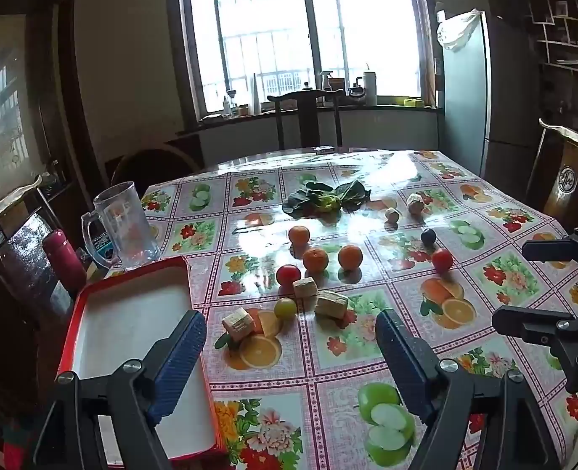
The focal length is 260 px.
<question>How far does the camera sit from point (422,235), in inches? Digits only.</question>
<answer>15.3</answer>
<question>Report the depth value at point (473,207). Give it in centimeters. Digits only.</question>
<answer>43.8</answer>
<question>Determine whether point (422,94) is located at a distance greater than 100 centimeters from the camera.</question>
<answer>Yep</answer>
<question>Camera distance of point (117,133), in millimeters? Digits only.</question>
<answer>1460</answer>
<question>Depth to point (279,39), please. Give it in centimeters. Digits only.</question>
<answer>146.0</answer>
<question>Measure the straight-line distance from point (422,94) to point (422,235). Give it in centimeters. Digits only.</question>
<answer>179.0</answer>
